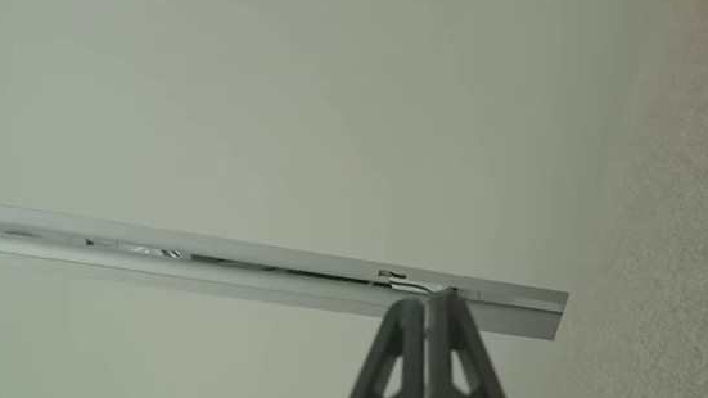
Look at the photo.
Prompt: Point (700, 3) vs point (614, 295): is the first one nearer the camera? Write 1 for yes and 0 for no.
Response: 1

Prompt: Work out how far point (132, 181) is from point (706, 259). Measure in mm.
Response: That's roughly 651 millimetres.

Prompt: Give the depth of point (262, 112) relative to the camera. Measure in mm.
Response: I'd say 723 millimetres.

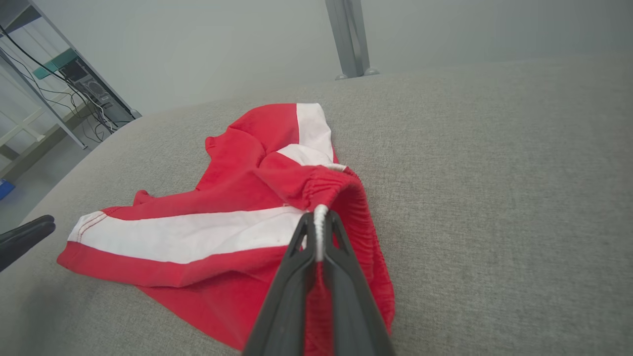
Prompt: Point (133, 240) vs point (105, 97): is the first one nearer the camera? Write 1 for yes and 0 for no.
Response: 1

Prompt: Work out how far point (61, 163) is from point (448, 327). Measure in mm.
Response: That's roughly 2054 millimetres.

Prompt: Give the depth of point (92, 198) relative to the camera. Measure in mm.
Response: I'd say 335 millimetres.

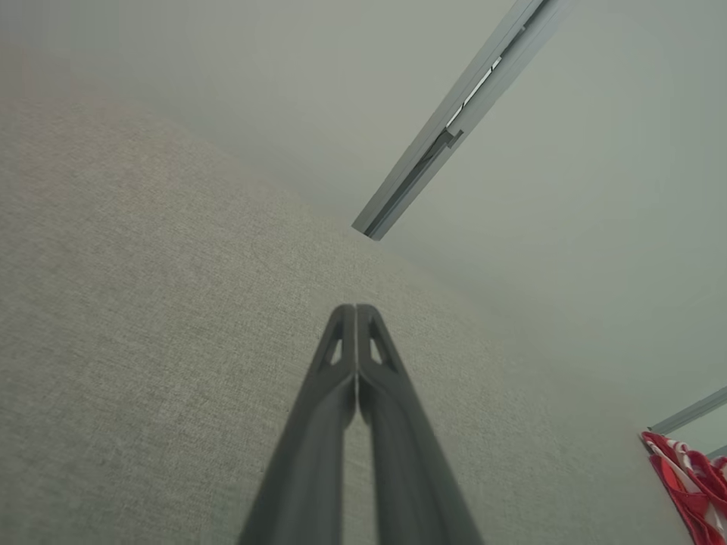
Prompt: Point (367, 47) vs point (42, 133): is the first one nearer the camera? Write 1 for yes and 0 for no.
Response: 0

Prompt: Work out how far point (382, 252) is from point (592, 371). Measure in mm.
Response: That's roughly 801 millimetres.

Prompt: Give the depth of point (382, 252) relative to the camera. Measure in mm.
Response: I'd say 428 millimetres.

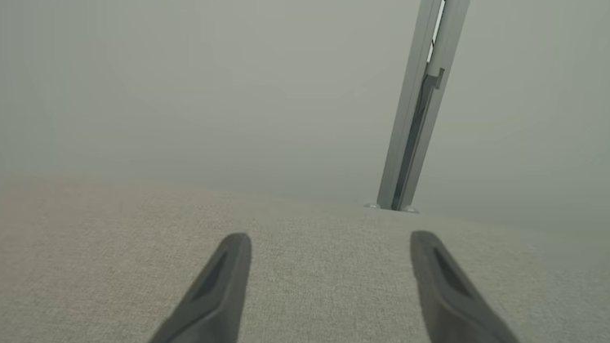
Prompt: Work out how far point (388, 69) is from point (162, 92). Measure in mm.
Response: That's roughly 380 millimetres.

Prompt: Give the depth of point (411, 184) relative to the camera. Measure in mm.
Response: I'd say 751 millimetres.

